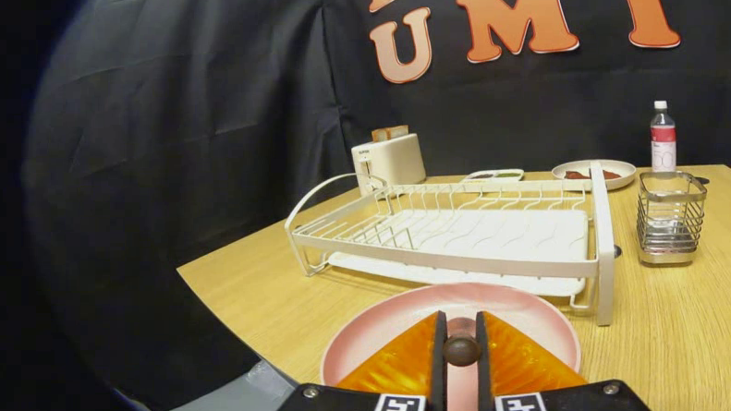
<question>Tell me which of the spot at (342, 132) and the spot at (370, 367) is more distant from the lens.</question>
<answer>the spot at (342, 132)</answer>
<question>How far is the dish rack located at (458, 235) from where the picture was taken (centimetres)?</question>
<answer>about 43.2 cm</answer>
<question>What's the distance from my viewpoint to the spot at (455, 71) (centimetres)?</question>
<answer>about 81.9 cm</answer>
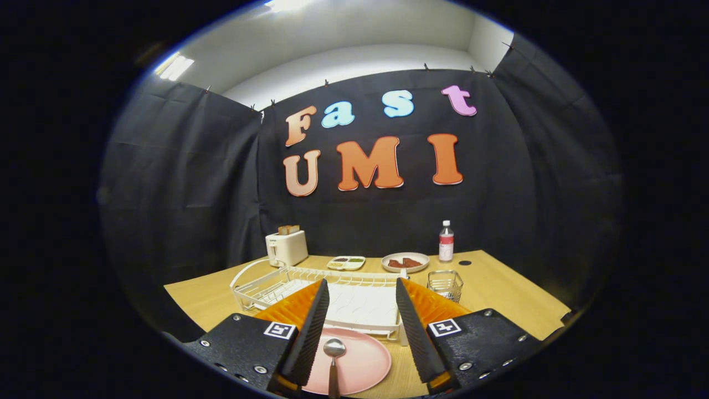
<question>Tell me which of the small divided dish located at (345, 262) and the wooden table located at (498, 294) is more distant from the lens.</question>
<answer>the small divided dish</answer>
<question>How far is the white toaster located at (286, 246) from where the picture was taken (centimetres)?</question>
<answer>about 68.3 cm</answer>
<question>What's the distance from my viewpoint to the spot at (319, 144) (centimetres)?</question>
<answer>about 99.6 cm</answer>
